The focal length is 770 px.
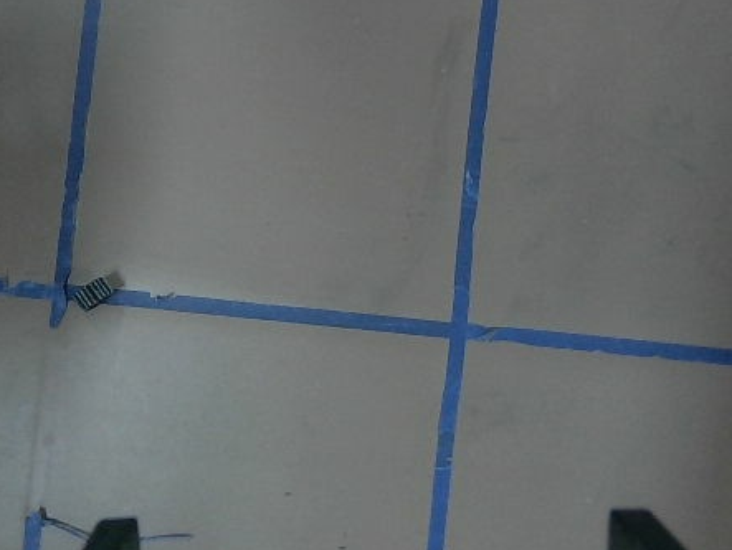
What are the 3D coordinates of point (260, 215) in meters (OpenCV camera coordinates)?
(-0.065, -0.037, 0.469)

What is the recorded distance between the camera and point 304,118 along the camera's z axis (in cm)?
47.0

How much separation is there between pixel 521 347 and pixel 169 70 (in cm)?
27.6

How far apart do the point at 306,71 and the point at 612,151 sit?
0.194 metres

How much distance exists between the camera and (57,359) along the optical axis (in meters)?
0.464

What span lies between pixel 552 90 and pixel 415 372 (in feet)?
0.634

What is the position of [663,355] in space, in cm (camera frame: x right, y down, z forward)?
(18.2, 5.0, 48.8)

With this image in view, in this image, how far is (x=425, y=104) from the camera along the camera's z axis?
0.474m

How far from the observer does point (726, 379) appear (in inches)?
19.31

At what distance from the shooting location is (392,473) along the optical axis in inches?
18.84

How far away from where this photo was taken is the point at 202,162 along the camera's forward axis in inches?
18.35

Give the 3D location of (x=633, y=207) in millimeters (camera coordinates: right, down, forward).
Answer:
(164, -42, 484)

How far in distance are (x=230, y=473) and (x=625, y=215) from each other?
290mm

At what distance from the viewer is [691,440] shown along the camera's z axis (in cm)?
49.0

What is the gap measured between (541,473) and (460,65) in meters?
0.256

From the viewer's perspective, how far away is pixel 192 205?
466 mm

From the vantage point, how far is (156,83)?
46.3 cm

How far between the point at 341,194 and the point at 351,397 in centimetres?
12.5
